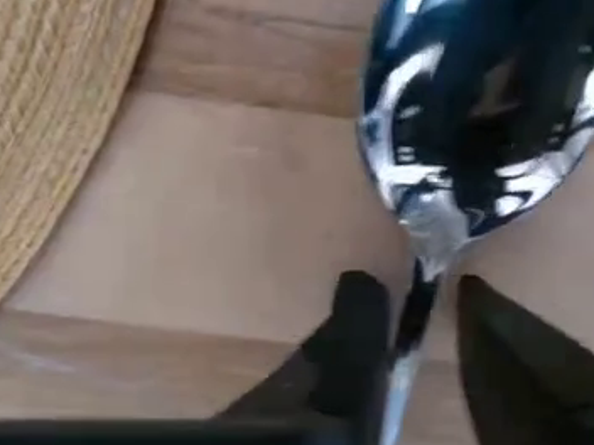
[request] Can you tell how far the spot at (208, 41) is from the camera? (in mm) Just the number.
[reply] 94
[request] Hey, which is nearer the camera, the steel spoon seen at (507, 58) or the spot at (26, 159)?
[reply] steel spoon seen at (507, 58)
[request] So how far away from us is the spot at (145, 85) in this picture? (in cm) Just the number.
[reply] 9.7
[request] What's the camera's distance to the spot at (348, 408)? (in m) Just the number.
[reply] 0.059
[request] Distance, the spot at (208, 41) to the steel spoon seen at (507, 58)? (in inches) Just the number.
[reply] 1.9
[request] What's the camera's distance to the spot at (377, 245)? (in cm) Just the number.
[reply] 10.0
